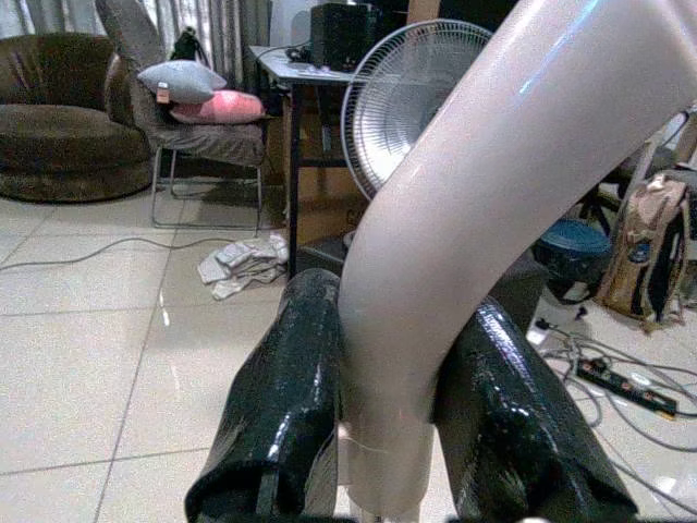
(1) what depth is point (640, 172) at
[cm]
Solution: Close to 136 cm.
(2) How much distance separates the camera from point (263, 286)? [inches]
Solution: 56 in from the camera.
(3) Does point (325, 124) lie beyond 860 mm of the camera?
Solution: yes
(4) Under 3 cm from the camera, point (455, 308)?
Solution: no
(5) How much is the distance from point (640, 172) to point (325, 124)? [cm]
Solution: Straight line: 99 cm.
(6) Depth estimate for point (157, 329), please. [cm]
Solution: It's roughly 119 cm from the lens.
